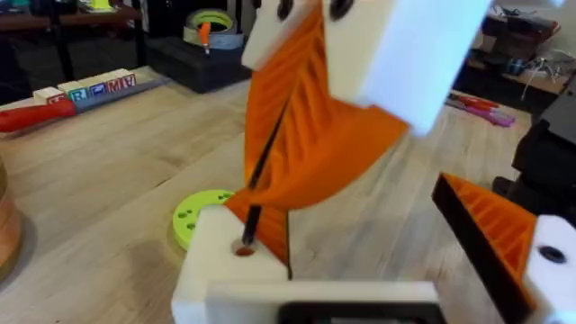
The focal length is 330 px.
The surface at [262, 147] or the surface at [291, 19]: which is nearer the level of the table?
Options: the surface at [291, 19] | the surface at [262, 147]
the surface at [262, 147]
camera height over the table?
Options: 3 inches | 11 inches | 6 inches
11 inches
